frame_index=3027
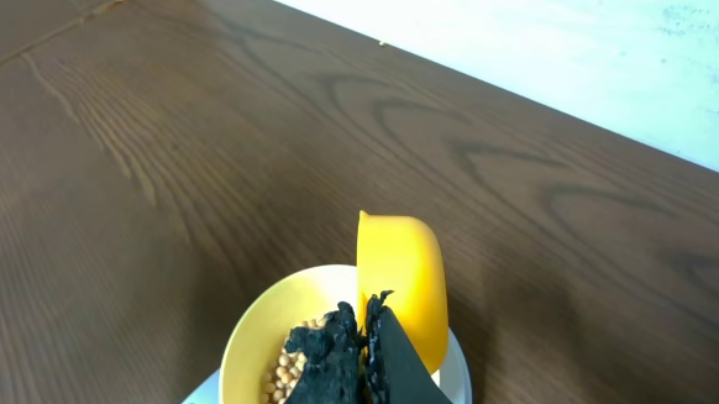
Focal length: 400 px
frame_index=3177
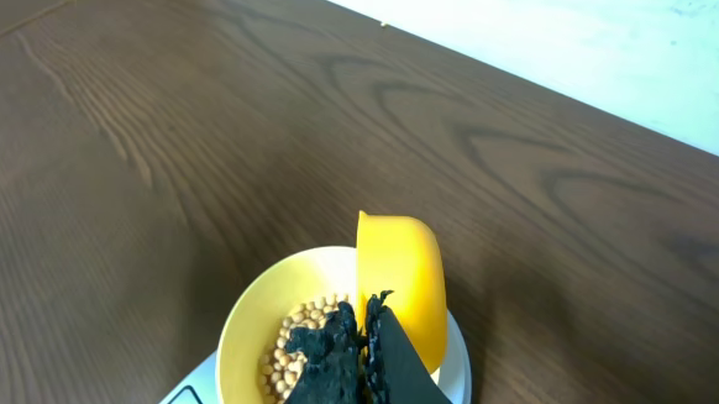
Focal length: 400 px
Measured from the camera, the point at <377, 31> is 0.519m away.
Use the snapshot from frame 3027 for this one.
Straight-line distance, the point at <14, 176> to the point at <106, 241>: 0.199m.
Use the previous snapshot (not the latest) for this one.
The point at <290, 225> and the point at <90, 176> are 0.267m apart.
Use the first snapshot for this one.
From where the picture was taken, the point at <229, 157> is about 0.446m away.
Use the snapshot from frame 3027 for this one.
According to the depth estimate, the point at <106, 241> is 0.397m from the camera.
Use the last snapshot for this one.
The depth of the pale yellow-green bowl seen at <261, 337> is 0.247m.
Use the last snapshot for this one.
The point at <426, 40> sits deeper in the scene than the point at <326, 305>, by 0.230m.
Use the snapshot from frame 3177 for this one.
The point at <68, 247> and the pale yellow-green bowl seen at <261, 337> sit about 0.258m from each other.
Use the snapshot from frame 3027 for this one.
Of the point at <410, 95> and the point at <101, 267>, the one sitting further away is the point at <410, 95>.
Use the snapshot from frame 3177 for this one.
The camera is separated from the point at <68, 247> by 0.377m.
